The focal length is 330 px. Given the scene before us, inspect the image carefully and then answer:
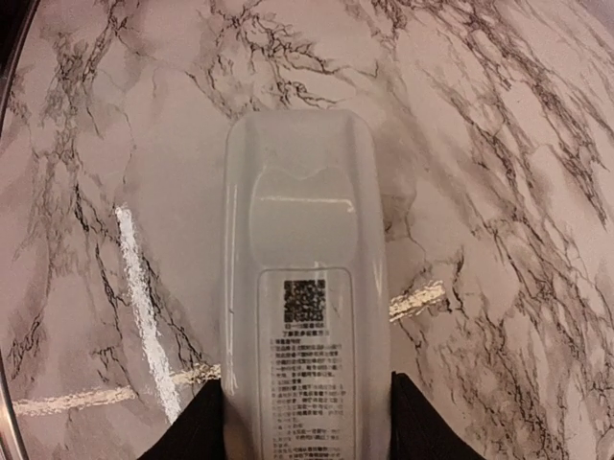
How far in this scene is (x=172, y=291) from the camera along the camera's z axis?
0.138 meters

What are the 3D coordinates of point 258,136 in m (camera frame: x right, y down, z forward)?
(-0.013, -0.028, 0.098)

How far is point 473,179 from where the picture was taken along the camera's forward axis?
6.48 inches

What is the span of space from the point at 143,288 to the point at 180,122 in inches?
3.56

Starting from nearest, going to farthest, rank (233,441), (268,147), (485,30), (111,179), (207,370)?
(233,441), (268,147), (207,370), (111,179), (485,30)

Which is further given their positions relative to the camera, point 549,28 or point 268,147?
point 549,28

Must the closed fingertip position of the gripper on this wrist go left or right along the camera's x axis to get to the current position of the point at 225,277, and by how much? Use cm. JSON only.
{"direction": "left", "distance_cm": 2.2}

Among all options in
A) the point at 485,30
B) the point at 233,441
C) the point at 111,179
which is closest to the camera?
the point at 233,441

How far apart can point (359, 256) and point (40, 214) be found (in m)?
0.172

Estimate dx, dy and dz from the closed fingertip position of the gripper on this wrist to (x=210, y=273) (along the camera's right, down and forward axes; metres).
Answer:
(-0.042, -0.031, 0.048)

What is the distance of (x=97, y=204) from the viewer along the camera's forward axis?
5.86 inches

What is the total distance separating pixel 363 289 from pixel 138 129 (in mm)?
151

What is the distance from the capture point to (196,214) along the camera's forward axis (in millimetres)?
150

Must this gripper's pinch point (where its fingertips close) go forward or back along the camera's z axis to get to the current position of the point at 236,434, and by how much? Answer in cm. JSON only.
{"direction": "back", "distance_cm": 2.1}

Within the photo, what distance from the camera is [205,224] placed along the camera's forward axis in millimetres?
149

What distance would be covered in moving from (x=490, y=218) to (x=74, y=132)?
0.803 ft

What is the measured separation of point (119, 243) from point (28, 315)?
68 mm

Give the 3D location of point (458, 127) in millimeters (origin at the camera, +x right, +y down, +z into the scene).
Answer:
(94, -59, 175)

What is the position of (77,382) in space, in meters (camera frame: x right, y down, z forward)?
(-0.106, 0.074, 0.121)

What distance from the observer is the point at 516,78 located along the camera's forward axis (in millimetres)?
198

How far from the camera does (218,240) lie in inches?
5.78

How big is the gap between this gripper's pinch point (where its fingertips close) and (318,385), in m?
0.023

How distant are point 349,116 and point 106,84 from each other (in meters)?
0.167

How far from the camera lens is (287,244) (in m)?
0.086

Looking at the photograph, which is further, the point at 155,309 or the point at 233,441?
the point at 155,309

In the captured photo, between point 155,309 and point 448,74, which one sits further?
point 448,74

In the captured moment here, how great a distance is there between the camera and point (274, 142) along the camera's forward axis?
9.7 cm
